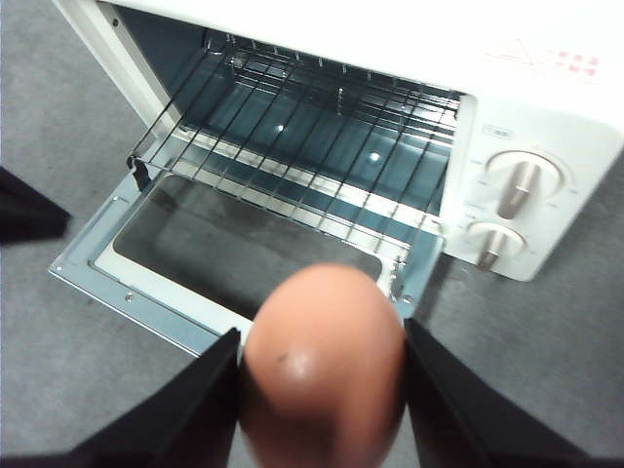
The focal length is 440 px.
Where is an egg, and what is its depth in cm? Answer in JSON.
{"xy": [324, 400], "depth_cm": 9.0}
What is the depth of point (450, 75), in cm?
20.1
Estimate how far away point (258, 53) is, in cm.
46.1
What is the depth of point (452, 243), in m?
0.329
